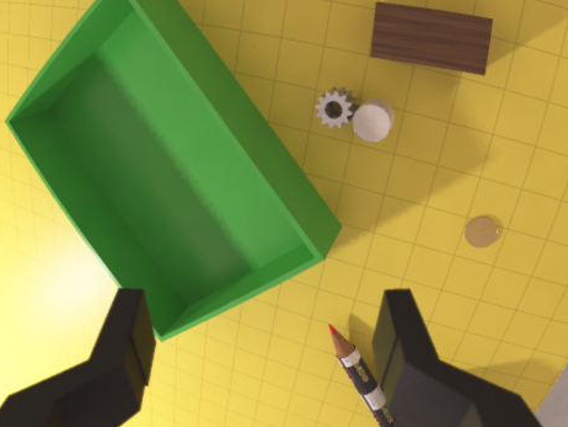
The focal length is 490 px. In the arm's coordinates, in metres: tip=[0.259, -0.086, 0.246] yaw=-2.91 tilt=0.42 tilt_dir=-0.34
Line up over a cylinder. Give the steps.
Cylinder: pixel (373, 119)
Going straight down, the gripper lands at: (383, 125)
Error right in the picture ≈ -0.007 m
Error up in the picture ≈ 0.003 m
Picture right, in the arm's axes = (cos(yaw), sin(yaw)) = (cos(-2.91), sin(-2.91)) = (-0.973, -0.230)
Picture up, in the arm's axes = (-sin(yaw), cos(yaw)) = (0.230, -0.973)
Move = error right · picture right + error up · picture up = -0.007 · (-0.973, -0.230) + 0.003 · (0.230, -0.973) = (0.008, -0.001) m
Target = tip + move = (0.259, -0.086) + (0.008, -0.001) = (0.267, -0.087) m
Length of the move = √(0.008² + (-0.001)²) = 0.008 m
Lined up before moving (within 0.02 m)? 0.008 < 0.02, so yes
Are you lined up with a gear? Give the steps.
Gear: pixel (332, 112)
Going straight down, the gripper lands at: (383, 125)
Error right in the picture ≈ -0.036 m
Error up in the picture ≈ 0.002 m
Picture right, in the arm's axes = (cos(yaw), sin(yaw)) = (cos(-2.91), sin(-2.91)) = (-0.973, -0.230)
Picture up, in the arm's axes = (-sin(yaw), cos(yaw)) = (0.230, -0.973)
Move = error right · picture right + error up · picture up = -0.036 · (-0.973, -0.230) + 0.002 · (0.230, -0.973) = (0.035, 0.006) m
Target = tip + move = (0.259, -0.086) + (0.035, 0.006) = (0.294, -0.080) m
Length of the move = √(0.035² + 0.006²) = 0.036 m
Lined up (within 0.02 m)? 0.036 ≥ 0.02, so no
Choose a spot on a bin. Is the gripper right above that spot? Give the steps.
Bin: pixel (167, 161)
Going straight down, the gripper lands at: (383, 125)
Error right in the picture ≈ -0.175 m
Error up in the picture ≈ -0.051 m
Picture right, in the arm's axes = (cos(yaw), sin(yaw)) = (cos(-2.91), sin(-2.91)) = (-0.973, -0.230)
Picture up, in the arm's axes = (-sin(yaw), cos(yaw)) = (0.230, -0.973)
Move = error right · picture right + error up · picture up = -0.175 · (-0.973, -0.230) + (-0.051) · (0.230, -0.973) = (0.159, 0.090) m
Target = tip + move = (0.259, -0.086) + (0.159, 0.090) = (0.418, 0.004) m
Length of the move = √(0.159² + 0.090²) = 0.183 m
Lined up (within 0.02 m)? 0.183 ≥ 0.02, so no
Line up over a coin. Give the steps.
Coin: pixel (481, 231)
Going straight down, the gripper lands at: (383, 125)
Error right in the picture ≈ 0.076 m
Error up in the picture ≈ -0.074 m
Picture right, in the arm's axes = (cos(yaw), sin(yaw)) = (cos(-2.91), sin(-2.91)) = (-0.973, -0.230)
Picture up, in the arm's axes = (-sin(yaw), cos(yaw)) = (0.230, -0.973)
Move = error right · picture right + error up · picture up = 0.076 · (-0.973, -0.230) + (-0.074) · (0.230, -0.973) = (-0.091, 0.055) m
Target = tip + move = (0.259, -0.086) + (-0.091, 0.055) = (0.168, -0.031) m
Length of the move = √((-0.091)² + 0.055²) = 0.106 m
Lined up before moving (within 0.02 m)? 0.106 ≥ 0.02, so no
